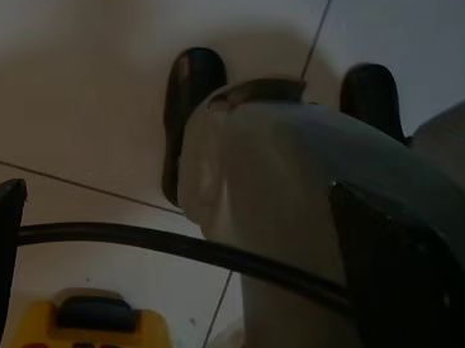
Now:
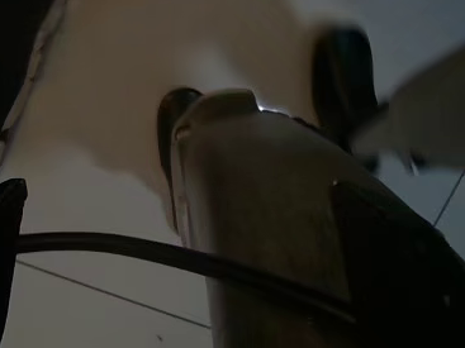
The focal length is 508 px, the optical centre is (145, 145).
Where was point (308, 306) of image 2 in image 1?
on the gripper
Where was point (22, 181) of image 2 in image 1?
on the gripper
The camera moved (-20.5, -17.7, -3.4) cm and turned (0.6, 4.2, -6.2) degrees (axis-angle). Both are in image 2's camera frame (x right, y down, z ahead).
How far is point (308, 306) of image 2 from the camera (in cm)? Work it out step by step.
In image 1: it moves with the camera, so can't triangulate
Depth ≈ 10.7 cm
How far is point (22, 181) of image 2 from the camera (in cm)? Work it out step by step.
In image 1: it moves with the camera, so can't triangulate
Depth ≈ 11.0 cm
